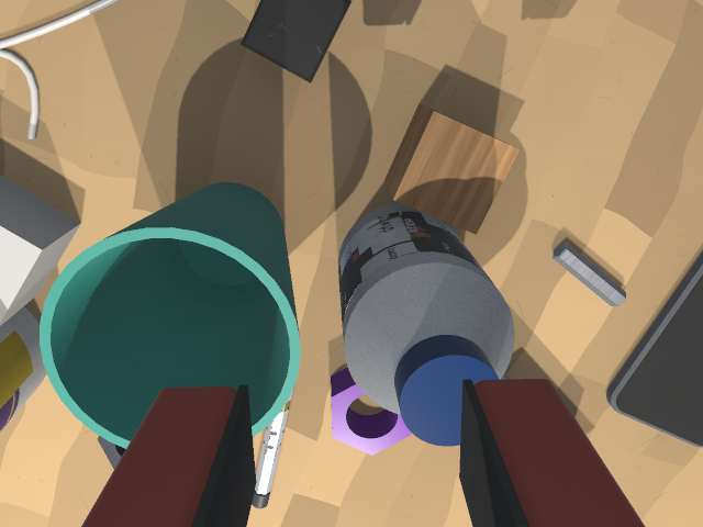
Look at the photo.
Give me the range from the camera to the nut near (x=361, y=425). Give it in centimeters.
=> approximately 30.4 centimeters
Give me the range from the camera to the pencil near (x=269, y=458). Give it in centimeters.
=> approximately 31.0 centimeters
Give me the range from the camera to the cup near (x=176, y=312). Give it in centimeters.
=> approximately 24.7 centimeters
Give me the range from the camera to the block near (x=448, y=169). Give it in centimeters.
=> approximately 23.6 centimeters
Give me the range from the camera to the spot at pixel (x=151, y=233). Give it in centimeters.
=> approximately 16.0 centimeters
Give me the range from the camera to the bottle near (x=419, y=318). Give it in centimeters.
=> approximately 18.7 centimeters
